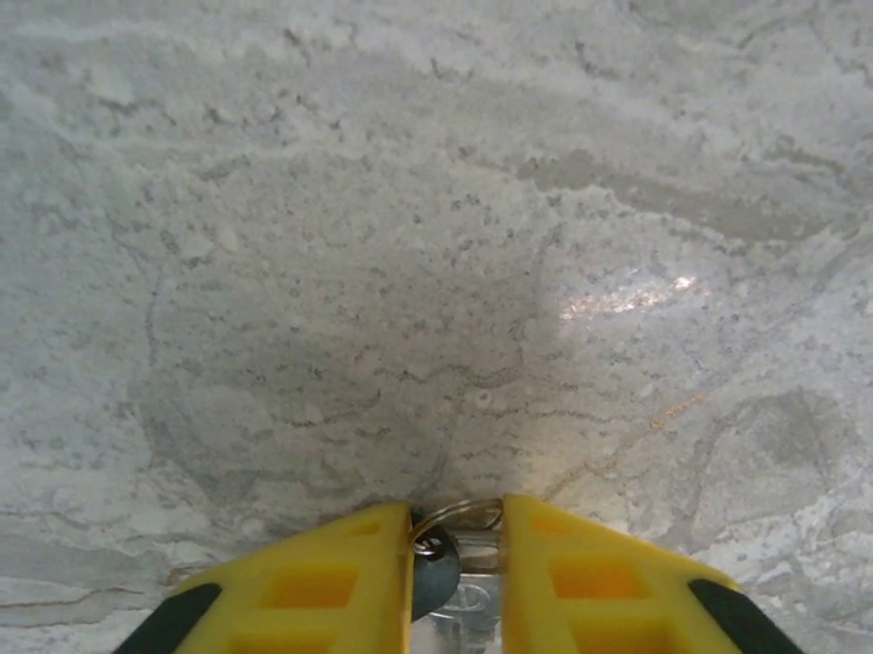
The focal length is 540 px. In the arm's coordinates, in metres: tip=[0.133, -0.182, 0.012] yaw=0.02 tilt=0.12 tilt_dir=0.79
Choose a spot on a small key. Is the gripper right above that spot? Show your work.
Small key: at (444, 579)
Where the gripper would land: (450, 528)
Offset right in the picture: about -0.001 m
Offset up in the picture: about -0.008 m
Picture right, in the arm's axes = (cos(yaw), sin(yaw)) = (cos(0.02), sin(0.02)) = (1.000, 0.020)
Picture up, in the arm's axes = (-sin(yaw), cos(yaw)) = (-0.020, 1.000)
Move = offset right * picture right + offset up * picture up = -0.001 * (1.000, 0.020) + (-0.008) * (-0.020, 1.000) = (-0.001, -0.008) m
Goal = tip + move = (0.133, -0.182) + (-0.001, -0.008) = (0.132, -0.190) m
Length of the move = sqrt((-0.001)^2 + (-0.008)^2) = 0.008 m
Lined up (within 0.02 m)? 0.008 < 0.02, so yes
